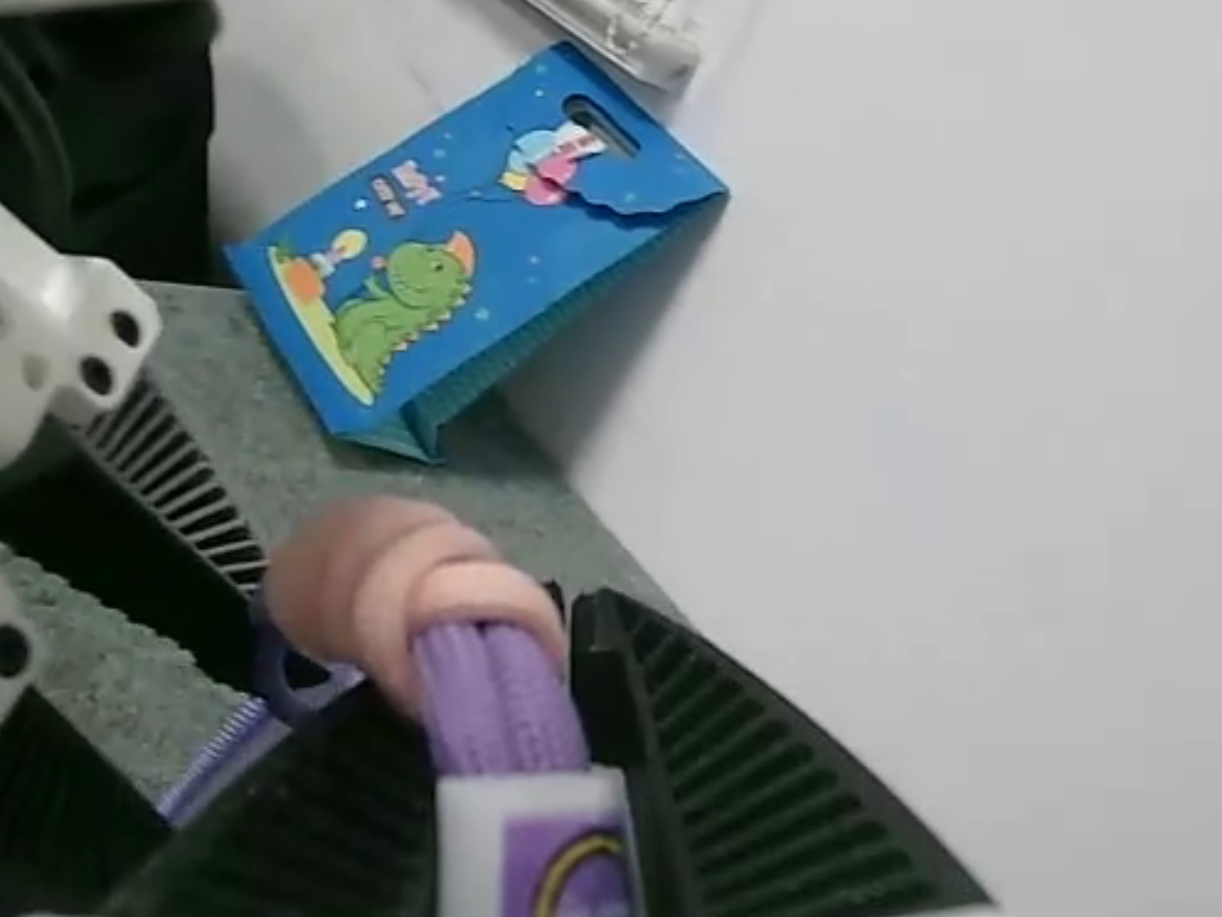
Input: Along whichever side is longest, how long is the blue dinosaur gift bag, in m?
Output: 0.269
